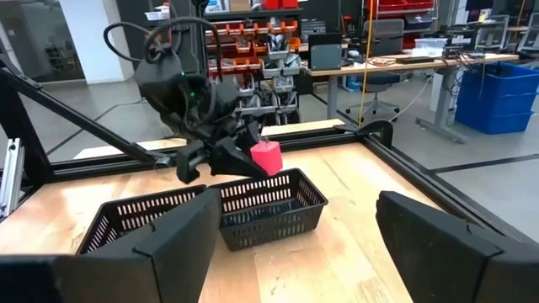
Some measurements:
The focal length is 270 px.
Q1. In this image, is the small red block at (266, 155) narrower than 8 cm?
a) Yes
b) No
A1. a)

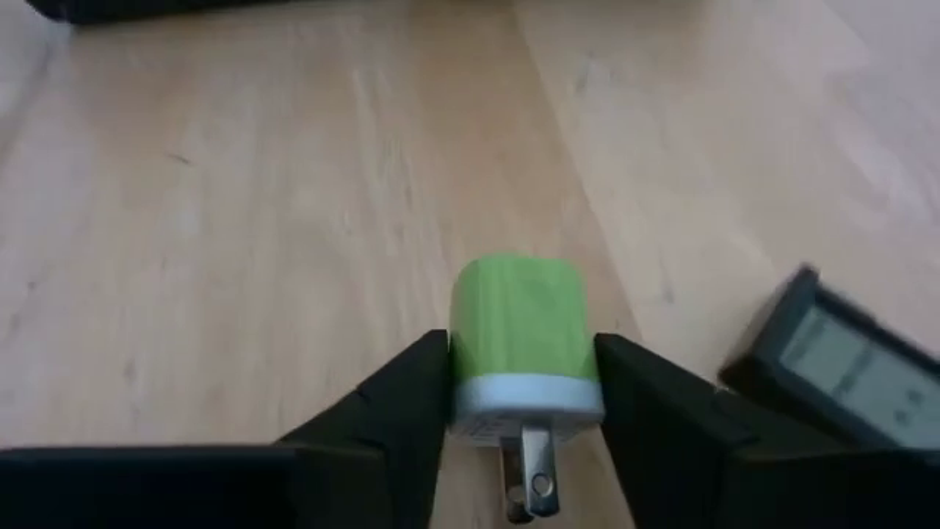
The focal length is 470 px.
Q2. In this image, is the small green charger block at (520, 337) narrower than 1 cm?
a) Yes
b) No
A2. b)

